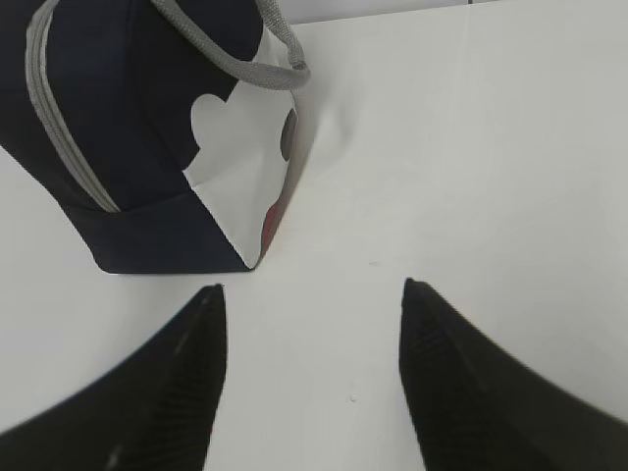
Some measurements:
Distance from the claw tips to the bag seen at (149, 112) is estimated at 20 cm.
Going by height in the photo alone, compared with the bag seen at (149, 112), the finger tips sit lower.
